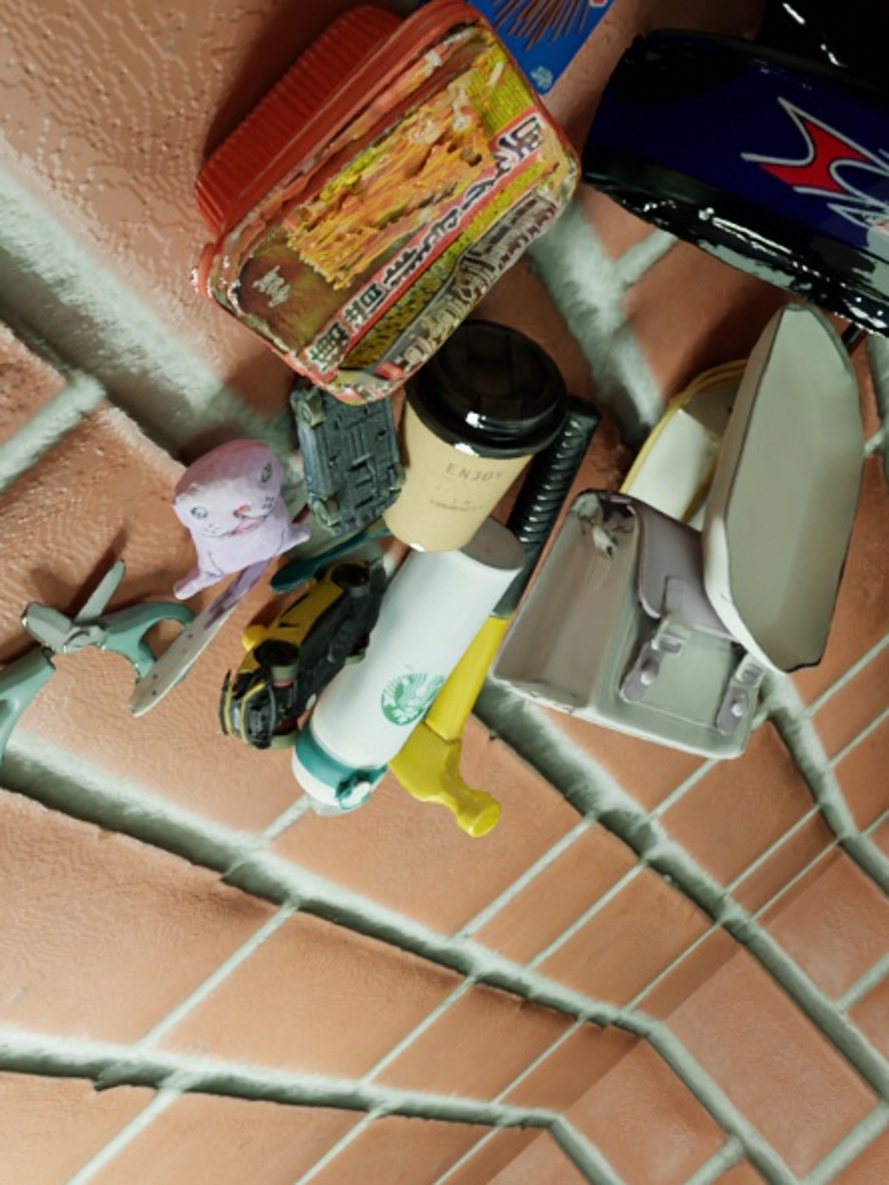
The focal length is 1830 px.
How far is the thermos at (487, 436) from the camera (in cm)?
103.4
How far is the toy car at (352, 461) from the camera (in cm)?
99.5
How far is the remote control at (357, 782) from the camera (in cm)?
134.5
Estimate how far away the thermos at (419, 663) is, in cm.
120.2
